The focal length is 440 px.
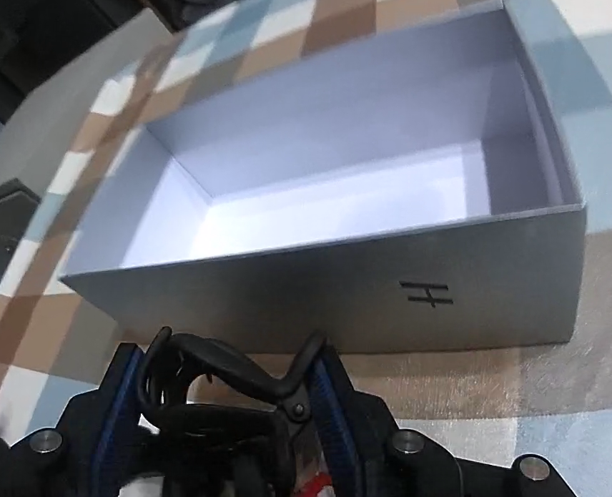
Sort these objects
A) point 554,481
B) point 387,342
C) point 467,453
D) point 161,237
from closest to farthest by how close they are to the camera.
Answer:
point 554,481
point 467,453
point 387,342
point 161,237

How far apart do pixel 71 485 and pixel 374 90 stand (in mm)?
168

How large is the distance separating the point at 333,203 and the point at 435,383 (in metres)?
0.098

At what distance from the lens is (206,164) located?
227 mm

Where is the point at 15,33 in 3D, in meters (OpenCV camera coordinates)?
(-1.443, -1.126, 1.698)

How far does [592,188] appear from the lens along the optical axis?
0.471 ft

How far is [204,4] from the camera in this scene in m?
1.692

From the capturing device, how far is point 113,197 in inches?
7.39

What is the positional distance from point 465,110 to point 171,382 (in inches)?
5.91

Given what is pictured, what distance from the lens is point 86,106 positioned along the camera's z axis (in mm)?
468

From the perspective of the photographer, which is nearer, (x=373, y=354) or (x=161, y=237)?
(x=373, y=354)

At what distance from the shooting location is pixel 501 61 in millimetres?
146

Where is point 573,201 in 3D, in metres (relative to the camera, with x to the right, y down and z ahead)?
(0.058, -0.010, 0.082)

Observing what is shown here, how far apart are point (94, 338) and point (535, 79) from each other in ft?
0.813

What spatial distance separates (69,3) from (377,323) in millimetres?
2101

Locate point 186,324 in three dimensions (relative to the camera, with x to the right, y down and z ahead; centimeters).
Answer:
(-4.6, 3.0, 16.5)

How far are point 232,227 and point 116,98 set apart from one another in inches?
14.23

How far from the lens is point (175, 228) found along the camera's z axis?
222mm

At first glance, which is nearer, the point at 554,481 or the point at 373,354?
the point at 554,481

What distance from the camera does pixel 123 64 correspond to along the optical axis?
519 millimetres

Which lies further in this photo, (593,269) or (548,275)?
(593,269)

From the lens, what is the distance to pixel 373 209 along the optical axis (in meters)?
0.189

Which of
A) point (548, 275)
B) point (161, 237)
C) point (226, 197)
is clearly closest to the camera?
point (548, 275)
